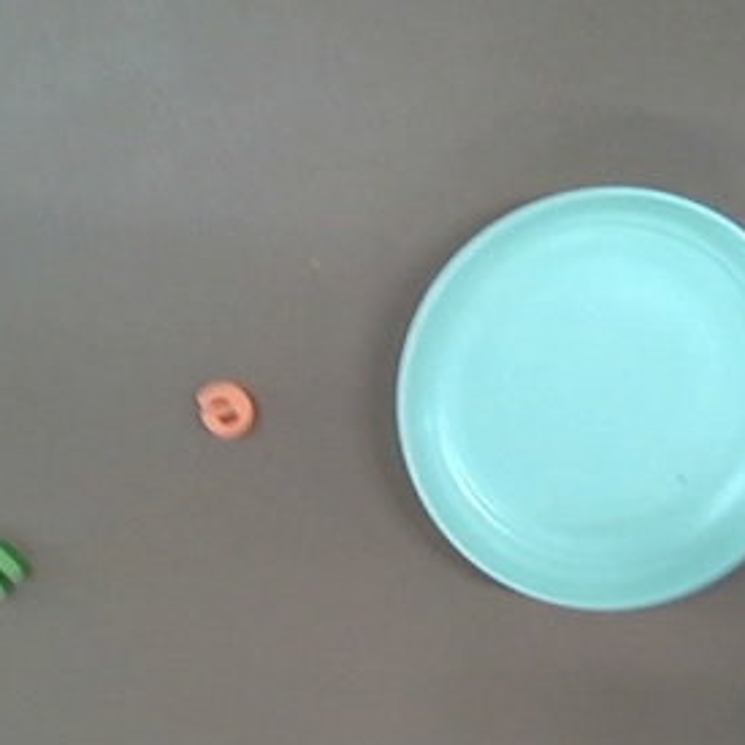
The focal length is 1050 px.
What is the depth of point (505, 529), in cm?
52.0
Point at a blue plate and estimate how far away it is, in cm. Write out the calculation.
Location: (608, 394)
Endpoints: (610, 188), (610, 608)
Size in the image = 608 - 188 = 420 px
Physical size ≈ 19.9 cm
Distance = focal length · physical size / size in the image = 1050 · 19.9 / 420 = 49.8 cm
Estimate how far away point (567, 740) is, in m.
0.55
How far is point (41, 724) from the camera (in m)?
0.56
